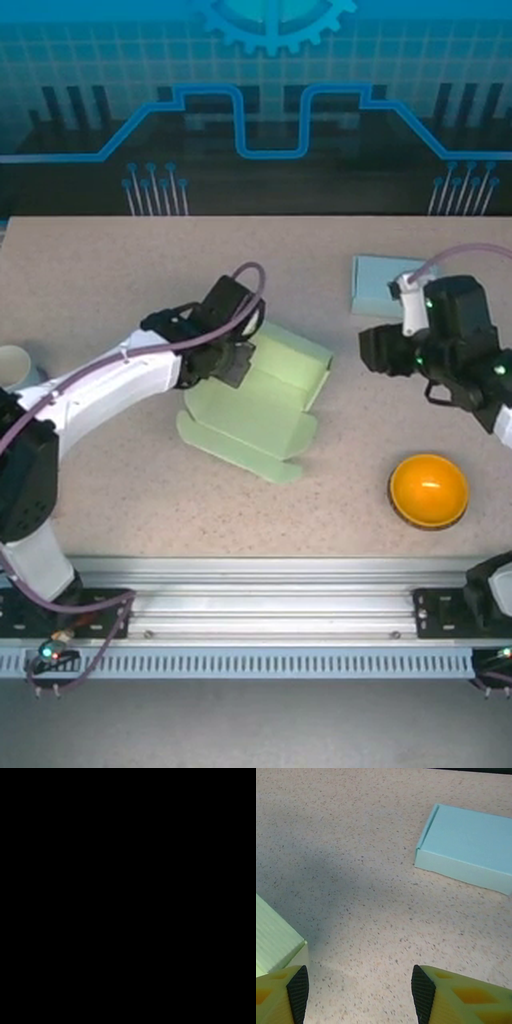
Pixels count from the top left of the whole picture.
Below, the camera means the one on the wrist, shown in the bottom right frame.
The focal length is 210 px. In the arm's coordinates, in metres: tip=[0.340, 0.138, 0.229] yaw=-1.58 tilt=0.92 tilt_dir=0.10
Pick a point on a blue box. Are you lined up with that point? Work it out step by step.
Blue box: at (471, 848)
Spot straight below the gripper: (383, 991)
Error right in the image ≈ 0.143 m
Error up in the image ≈ 0.190 m
Image right, in the arm's axes = (cos(yaw), sin(yaw)) = (cos(-1.58), sin(-1.58)) = (-0.009, -1.000)
Image up, in the arm's axes = (-sin(yaw), cos(yaw)) = (1.000, -0.009)
Move = error right · image right + error up · image up = 0.143 · (-0.009, -1.000) + 0.190 · (1.000, -0.009) = (0.189, -0.145) m
New position = tip + move = (0.340, 0.138) + (0.189, -0.145) = (0.529, -0.007) m
Length of the move = √(0.189² + (-0.145)²) = 0.238 m
Lined up (within 0.02 m)? 0.238 ≥ 0.02, so no
